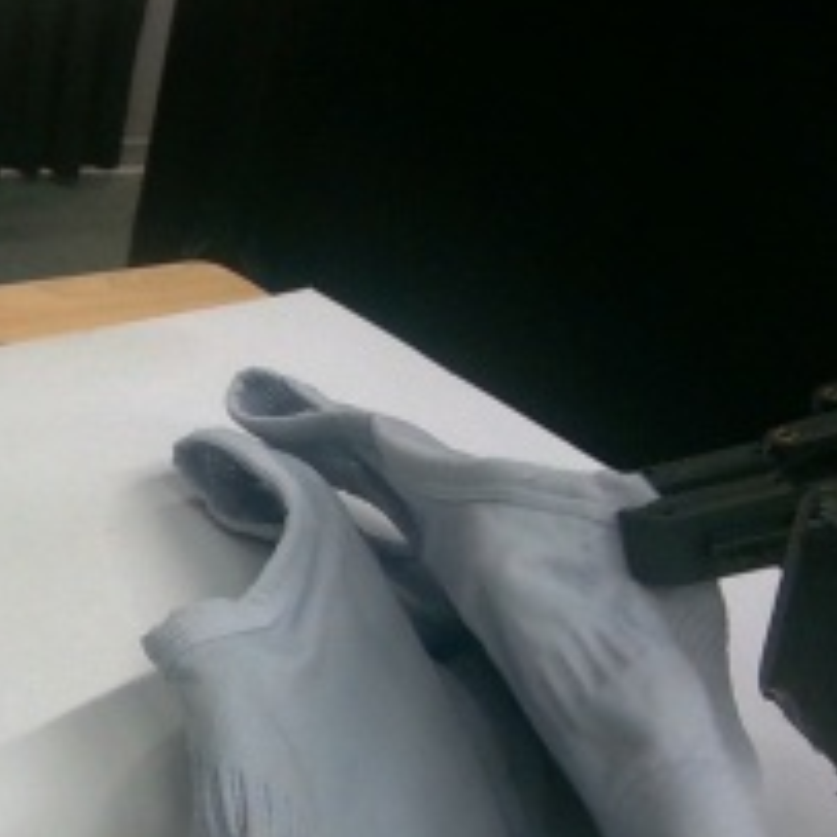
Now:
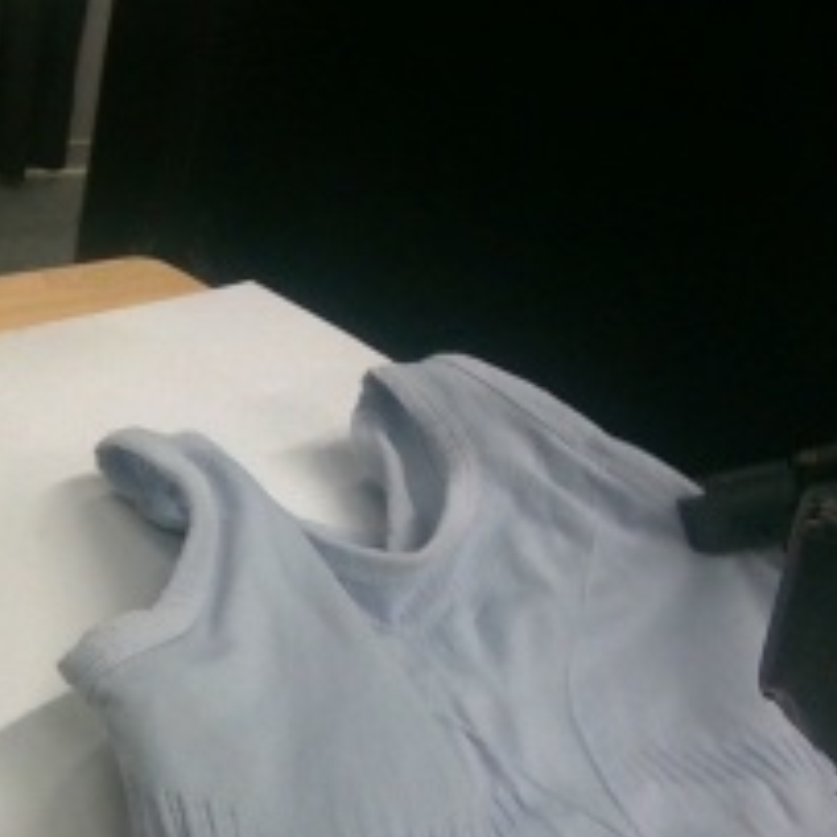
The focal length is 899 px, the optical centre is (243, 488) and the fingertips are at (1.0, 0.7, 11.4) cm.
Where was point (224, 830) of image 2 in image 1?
[278, 813]
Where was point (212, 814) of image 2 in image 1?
[269, 796]
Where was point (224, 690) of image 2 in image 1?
[294, 685]
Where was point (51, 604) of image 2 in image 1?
[126, 596]
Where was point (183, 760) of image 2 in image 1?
[249, 742]
